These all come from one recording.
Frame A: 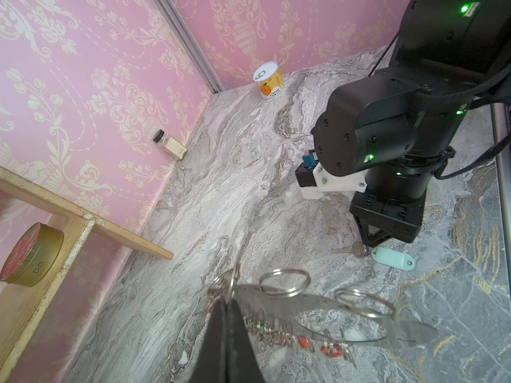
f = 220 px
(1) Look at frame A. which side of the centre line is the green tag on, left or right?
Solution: Right
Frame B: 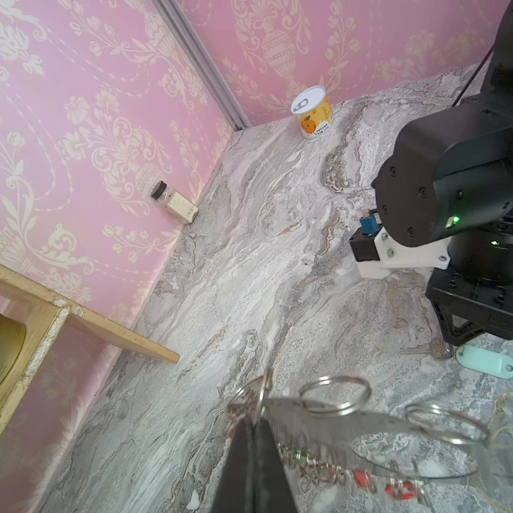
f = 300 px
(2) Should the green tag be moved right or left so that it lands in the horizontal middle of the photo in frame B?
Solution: Left
